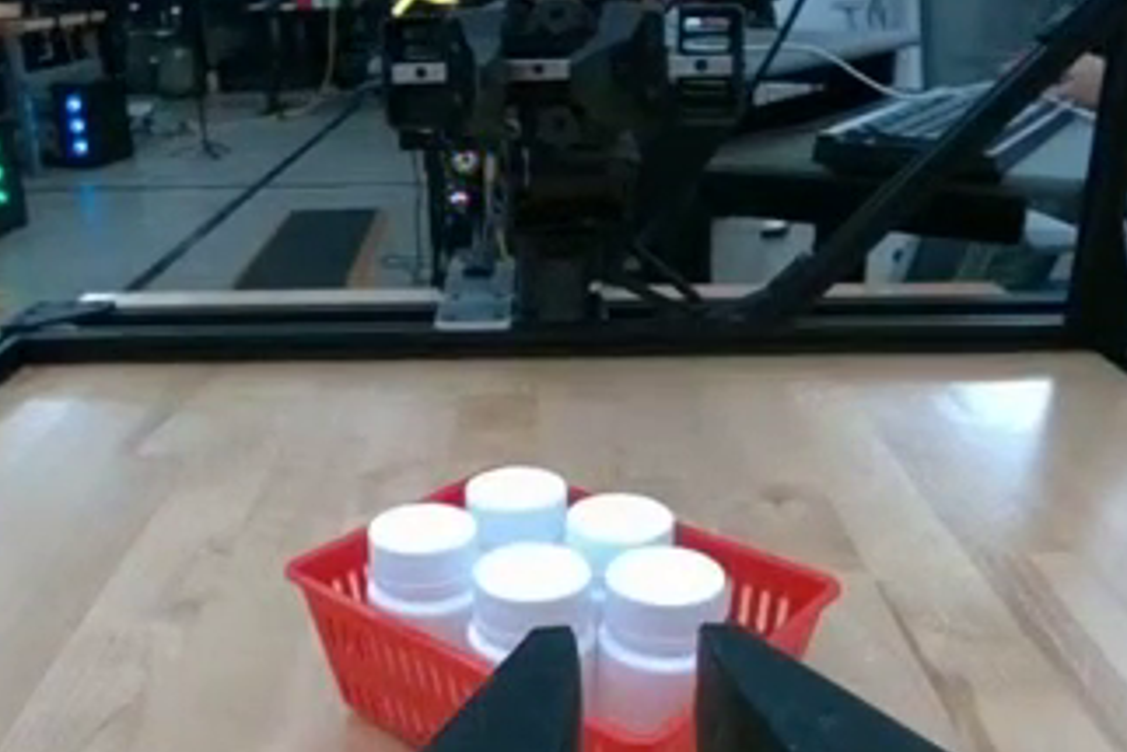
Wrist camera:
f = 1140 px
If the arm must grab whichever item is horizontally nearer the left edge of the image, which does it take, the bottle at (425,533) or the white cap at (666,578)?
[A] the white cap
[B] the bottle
B

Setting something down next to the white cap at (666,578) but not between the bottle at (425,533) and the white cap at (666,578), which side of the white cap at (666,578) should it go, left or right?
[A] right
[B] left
A

